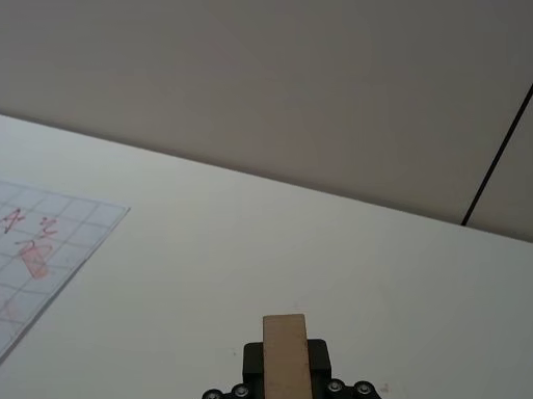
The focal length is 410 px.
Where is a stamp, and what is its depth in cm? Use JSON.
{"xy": [286, 372], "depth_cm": 14.9}
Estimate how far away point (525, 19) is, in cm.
33.3
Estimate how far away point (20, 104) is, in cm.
48.3
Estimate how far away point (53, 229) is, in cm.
34.0
